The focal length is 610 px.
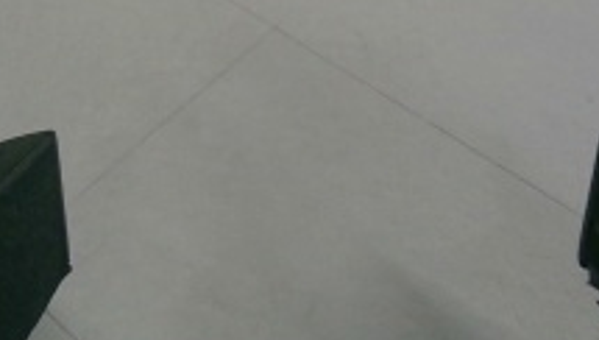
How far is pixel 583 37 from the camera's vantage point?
0.589 ft

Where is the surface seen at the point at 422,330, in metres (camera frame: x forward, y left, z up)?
(0.129, -0.025, -0.033)

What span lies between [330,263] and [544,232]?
0.05 m

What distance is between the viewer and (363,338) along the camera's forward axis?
0.416 ft

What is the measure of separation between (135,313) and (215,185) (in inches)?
1.34

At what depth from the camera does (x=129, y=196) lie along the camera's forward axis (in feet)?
0.45

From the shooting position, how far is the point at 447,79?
0.17m

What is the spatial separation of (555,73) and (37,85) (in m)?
0.14

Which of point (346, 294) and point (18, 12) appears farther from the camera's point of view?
point (18, 12)

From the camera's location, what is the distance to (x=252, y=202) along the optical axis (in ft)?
0.46

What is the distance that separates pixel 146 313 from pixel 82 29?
84 millimetres

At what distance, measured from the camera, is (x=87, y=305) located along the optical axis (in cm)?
12.5

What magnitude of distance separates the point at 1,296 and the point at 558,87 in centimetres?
14.8

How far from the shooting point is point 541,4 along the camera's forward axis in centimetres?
18.5

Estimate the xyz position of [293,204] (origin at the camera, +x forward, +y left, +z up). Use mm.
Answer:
(141, 2, -8)

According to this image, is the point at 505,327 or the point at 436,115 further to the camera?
the point at 436,115

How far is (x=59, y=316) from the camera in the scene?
12.3 centimetres

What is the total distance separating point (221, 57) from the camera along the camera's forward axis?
16.2cm

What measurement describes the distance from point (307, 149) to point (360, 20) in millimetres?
48

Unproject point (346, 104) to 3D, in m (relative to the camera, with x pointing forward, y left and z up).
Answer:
(0.158, -0.012, 0.017)
